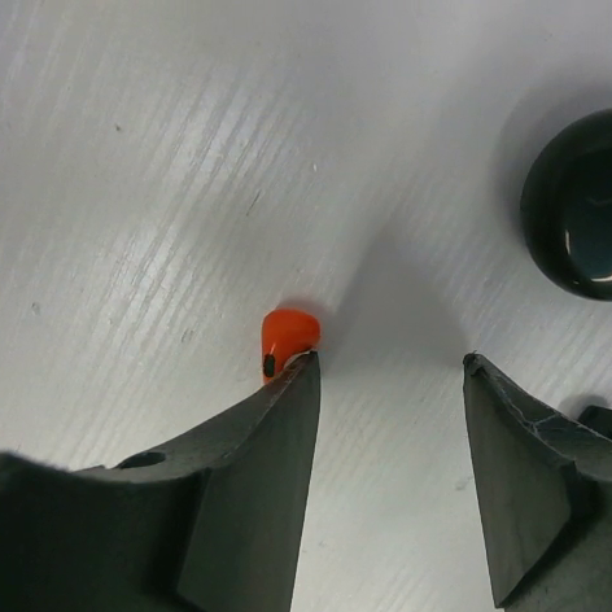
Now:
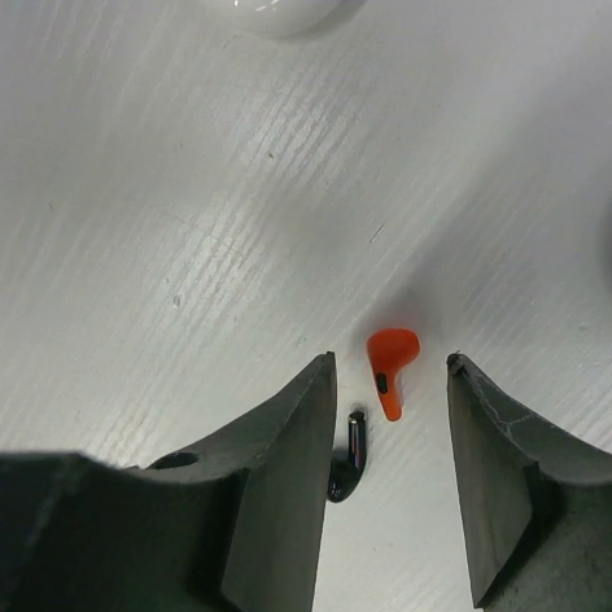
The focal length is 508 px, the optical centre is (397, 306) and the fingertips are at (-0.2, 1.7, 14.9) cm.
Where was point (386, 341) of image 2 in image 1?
[280, 321]
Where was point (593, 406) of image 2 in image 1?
[509, 364]
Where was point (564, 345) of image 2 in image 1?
[471, 304]
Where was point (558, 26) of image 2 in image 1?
out of view
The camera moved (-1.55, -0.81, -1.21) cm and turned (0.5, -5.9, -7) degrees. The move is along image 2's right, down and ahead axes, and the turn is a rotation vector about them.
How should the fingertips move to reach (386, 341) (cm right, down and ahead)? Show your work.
In image 1: (280, 321)
Lens distortion: small
Without the rotation = (280, 321) rotated by (-0.5, 5.9, 7) degrees = (333, 314)
Shift in x = 333 - 386 = -53 px
Pixels from centre = 333 - 397 = -64 px
Depth = (focal length * move right - pixels from centre * move ahead) / shift = (508 * (-1.55) - (-64) * (-1.21)) / (-53) = (-787.4 - 77.44) / (-53) = -864.84 / (-53) = 16.3 cm
Right of the camera = (x - centre x) * depth / focal length = (386 - 397) * 16.3 / 508 = -0.4 cm
Down from the camera = (y - centre y) * depth / focal length = (341 - 306) * 16.3 / 508 = 1.1 cm
From the fingertips = (right, down, depth) - fingertips = (-0.4, 1.1, 16.3) - (-0.2, 1.7, 14.9) = (-0.2, -0.6, 1.4) cm
Between the fingers? maybe
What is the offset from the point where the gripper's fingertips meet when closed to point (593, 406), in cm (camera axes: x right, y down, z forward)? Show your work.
In image 1: (509, 364)
Lens distortion: small
Without the rotation = (509, 364) rotated by (-0.5, 5.9, 7) degrees = (557, 387)
Shift in x = 557 - 593 = -36 px
Pixels from centre = 557 - 397 = 160 px
Depth = (focal length * move right - pixels from centre * move ahead) / shift = (508 * (-1.55) - 160 * (-1.21)) / (-36) = (-787.4 - (-193.6)) / (-36) = -593.8 / (-36) = 16.5 cm
Right of the camera = (x - centre x) * depth / focal length = (593 - 397) * 16.5 / 508 = 6.4 cm
Down from the camera = (y - centre y) * depth / focal length = (406 - 306) * 16.5 / 508 = 3.2 cm
From the fingertips = (right, down, depth) - fingertips = (6.4, 3.2, 16.5) - (-0.2, 1.7, 14.9) = (6.6, 1.5, 1.6) cm
Between the fingers? no
